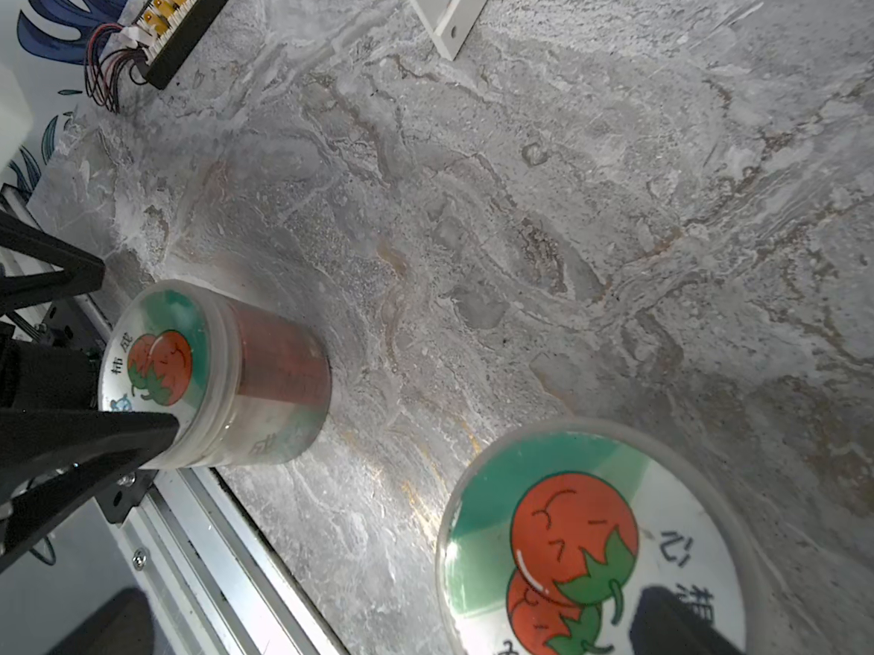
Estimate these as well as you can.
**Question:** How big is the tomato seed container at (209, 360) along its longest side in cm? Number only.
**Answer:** 11.0

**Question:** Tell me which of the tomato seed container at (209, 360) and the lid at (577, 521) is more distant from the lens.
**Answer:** tomato seed container

